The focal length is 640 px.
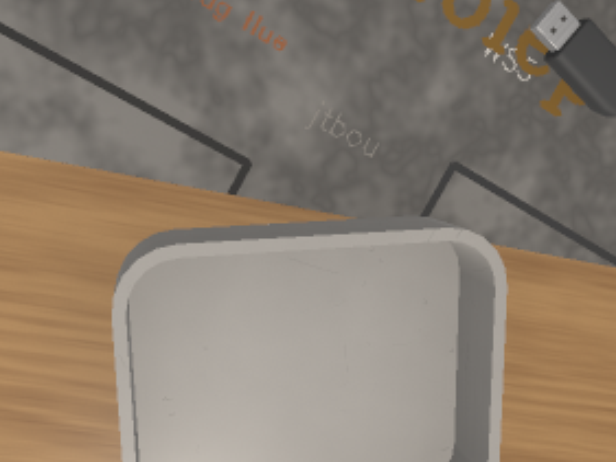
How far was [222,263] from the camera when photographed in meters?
0.219

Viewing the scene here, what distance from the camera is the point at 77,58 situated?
20.0cm

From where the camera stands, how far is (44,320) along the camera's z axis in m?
0.210

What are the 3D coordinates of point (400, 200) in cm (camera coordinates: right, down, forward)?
(3.3, -1.1, 23.5)

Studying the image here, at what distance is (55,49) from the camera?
0.198 meters

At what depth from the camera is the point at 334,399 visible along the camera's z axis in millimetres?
238

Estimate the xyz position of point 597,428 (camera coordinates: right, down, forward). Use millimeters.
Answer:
(117, 81, 272)

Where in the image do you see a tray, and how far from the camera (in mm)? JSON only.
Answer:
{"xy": [305, 386], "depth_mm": 234}

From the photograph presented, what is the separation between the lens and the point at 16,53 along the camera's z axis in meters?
0.195

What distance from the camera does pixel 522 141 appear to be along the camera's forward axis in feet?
0.799

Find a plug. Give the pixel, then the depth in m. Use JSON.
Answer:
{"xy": [586, 62], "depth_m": 0.233}

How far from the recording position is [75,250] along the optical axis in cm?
20.9
